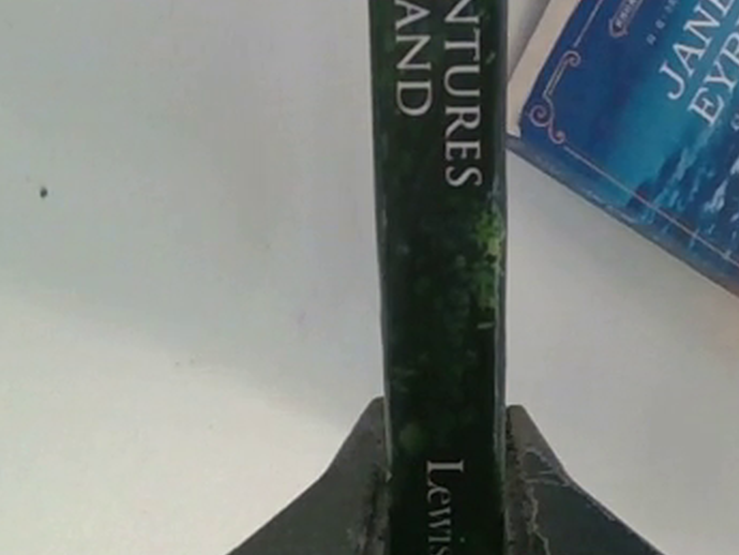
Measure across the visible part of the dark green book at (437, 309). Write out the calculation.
Physical span ≈ 1.3 cm
Edge pixels: (384, 309), (500, 309)
Apparent span = 500 - 384 = 116 px
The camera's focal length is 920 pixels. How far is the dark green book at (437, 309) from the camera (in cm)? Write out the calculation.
Depth = focal length · physical span / apparent span = 920 · 1.3 / 116 = 10.3 cm
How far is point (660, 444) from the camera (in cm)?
41.2
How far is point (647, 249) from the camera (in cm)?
40.8
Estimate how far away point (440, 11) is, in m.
0.095
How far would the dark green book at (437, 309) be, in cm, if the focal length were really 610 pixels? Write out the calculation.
Depth = focal length · physical span / apparent span = 610 · 1.3 / 116 = 6.8 cm
